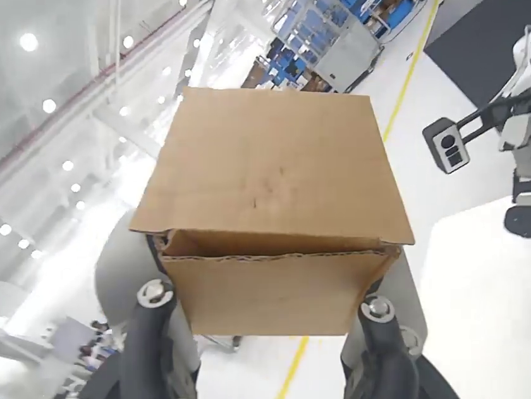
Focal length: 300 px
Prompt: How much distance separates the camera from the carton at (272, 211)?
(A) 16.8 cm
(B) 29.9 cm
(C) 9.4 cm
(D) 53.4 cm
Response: C

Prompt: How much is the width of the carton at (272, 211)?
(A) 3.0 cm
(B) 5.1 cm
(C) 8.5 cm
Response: C

